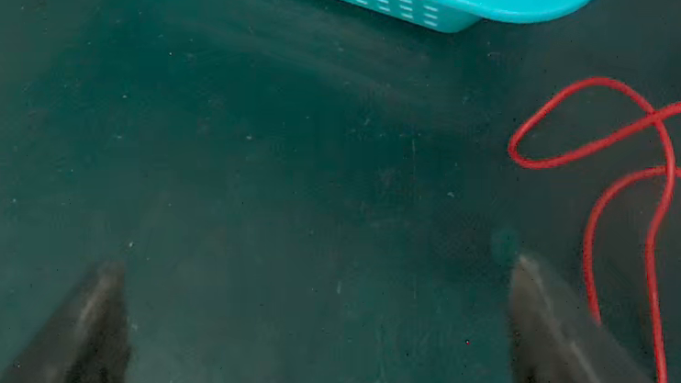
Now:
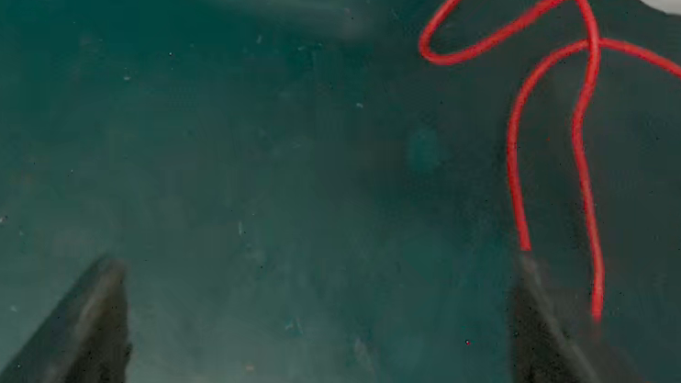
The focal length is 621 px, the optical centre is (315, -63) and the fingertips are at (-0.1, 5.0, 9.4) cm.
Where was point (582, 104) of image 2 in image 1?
[655, 224]
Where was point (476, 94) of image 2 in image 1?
[554, 199]
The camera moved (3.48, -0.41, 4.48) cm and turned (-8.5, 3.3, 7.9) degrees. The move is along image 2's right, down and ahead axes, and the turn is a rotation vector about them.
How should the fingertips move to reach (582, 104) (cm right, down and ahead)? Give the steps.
In image 1: (655, 224)
Lens distortion: small
Corrected for the turn = (655, 224) rotated by (8.5, -3.3, -7.9) degrees = (622, 70)
Disparity in x = 622 - 582 = 40 px
Pixels from centre = 622 - 315 = 307 px
Depth = (focal length * move right - pixels from centre * move ahead) / disparity = (621 * 3.48 - 307 * 4.48) / 40 = (2161.08 - 1375.36) / 40 = 785.72 / 40 = 19.6 cm
Right of the camera ≈ 8.4 cm
Down from the camera ≈ 4.9 cm
Offset = (right, down, depth) - fingertips = (8.4, 4.9, 19.6) - (-0.1, 5.0, 9.4) = (8.5, -0.1, 10.2) cm
Would the fingertips close on that exact spot? no
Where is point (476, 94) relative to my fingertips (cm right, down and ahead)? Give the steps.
In image 1: (554, 199)
Lens distortion: small
Corrected for the turn = (554, 199) rotated by (8.5, -3.3, -7.9) degrees = (529, 62)
Disparity in x = 529 - 476 = 53 px
Pixels from centre = 529 - 315 = 214 px
Depth = (focal length * move right - pixels from centre * move ahead) / disparity = (621 * 3.48 - 214 * 4.48) / 53 = (2161.08 - 958.72) / 53 = 1202.36 / 53 = 22.7 cm
Right of the camera ≈ 5.9 cm
Down from the camera ≈ 5.3 cm
Offset = (right, down, depth) - fingertips = (5.9, 5.3, 22.7) - (-0.1, 5.0, 9.4) = (6.0, 0.3, 13.3) cm
Would the fingertips close on that exact spot? no
